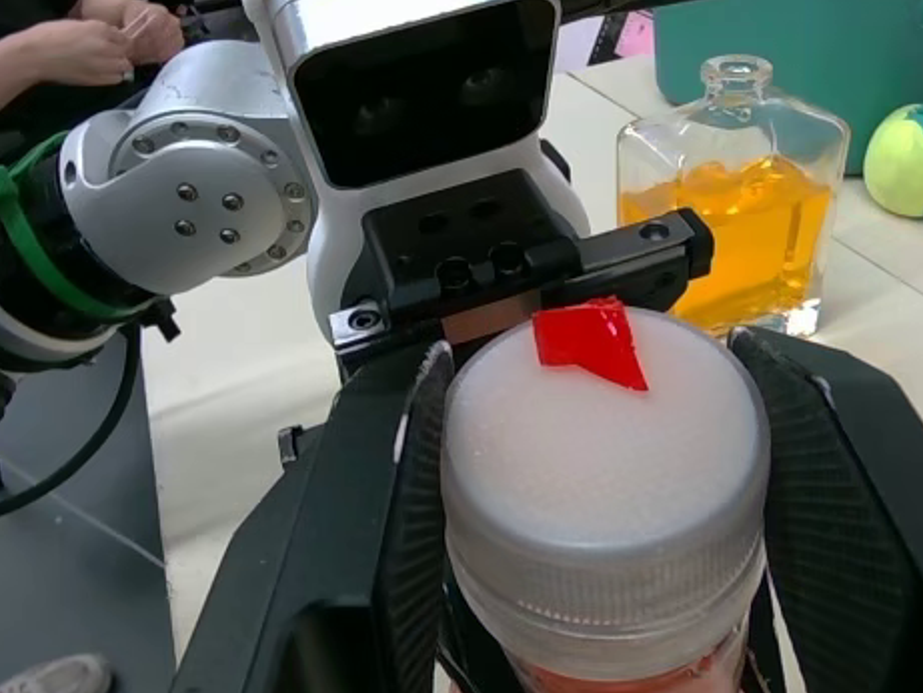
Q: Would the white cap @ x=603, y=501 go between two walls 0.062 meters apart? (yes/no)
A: Yes.
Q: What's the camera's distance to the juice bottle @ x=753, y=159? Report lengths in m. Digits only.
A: 0.342
